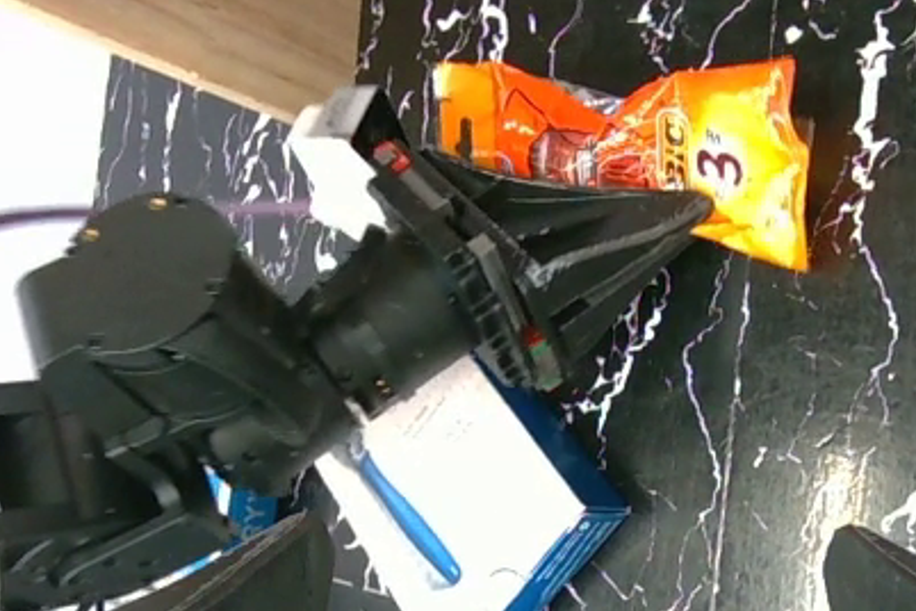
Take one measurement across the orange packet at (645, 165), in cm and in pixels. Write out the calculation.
True size: about 12.5 cm
Edge pixels: (480, 168), (808, 163)
Apparent size = sqrt((808 - 480)^2 + (168 - 163)^2) = 328 px
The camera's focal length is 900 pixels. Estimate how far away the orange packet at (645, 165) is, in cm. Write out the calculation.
Distance = focal length * true size / apparent size = 900 * 12.5 / 328 = 34.3 cm
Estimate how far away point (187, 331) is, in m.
0.26
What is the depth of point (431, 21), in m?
0.48
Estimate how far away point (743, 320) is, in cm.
35.2
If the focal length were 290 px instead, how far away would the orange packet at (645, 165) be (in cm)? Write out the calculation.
Distance = focal length * true size / apparent size = 290 * 12.5 / 328 = 11.1 cm
